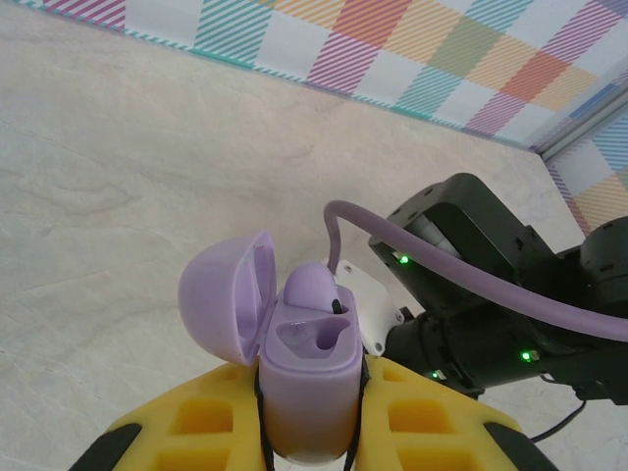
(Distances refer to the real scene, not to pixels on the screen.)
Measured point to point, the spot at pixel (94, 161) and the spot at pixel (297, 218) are 0.22 m apart.
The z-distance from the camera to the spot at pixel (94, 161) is 0.37 m.
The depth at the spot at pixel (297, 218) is 0.45 m.
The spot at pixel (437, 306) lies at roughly 0.22 m from the camera.
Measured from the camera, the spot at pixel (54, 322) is 0.29 m away.
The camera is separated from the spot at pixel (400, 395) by 0.07 m.
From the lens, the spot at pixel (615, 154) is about 0.76 m away.
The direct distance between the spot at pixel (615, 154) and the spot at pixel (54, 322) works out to 0.97 m.
